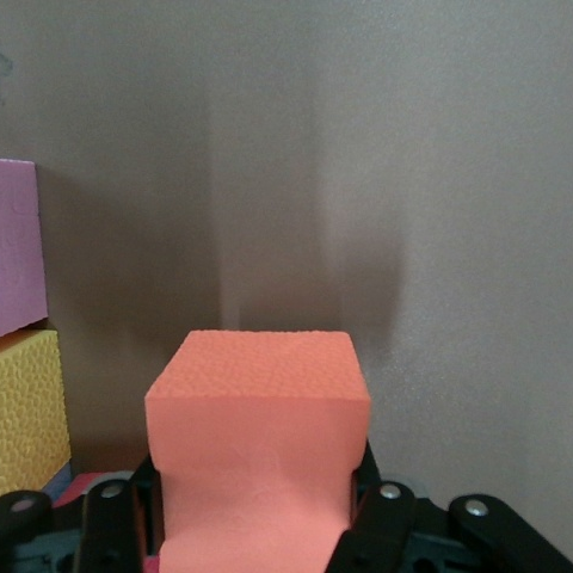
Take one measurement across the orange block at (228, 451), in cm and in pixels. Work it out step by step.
True size ≈ 5.6 cm
Edges: (151, 451), (362, 451)
Apparent size = 362 - 151 = 211 px
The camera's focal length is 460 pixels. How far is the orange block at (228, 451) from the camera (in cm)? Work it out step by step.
Distance from the camera = focal length * true size / apparent size = 460 * 5.6 / 211 = 12.2 cm
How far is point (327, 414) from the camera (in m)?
0.121
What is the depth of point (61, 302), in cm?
19.1
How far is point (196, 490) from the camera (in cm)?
12.4
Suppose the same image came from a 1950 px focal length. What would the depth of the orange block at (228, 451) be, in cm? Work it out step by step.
Distance from the camera = focal length * true size / apparent size = 1950 * 5.6 / 211 = 51.8 cm
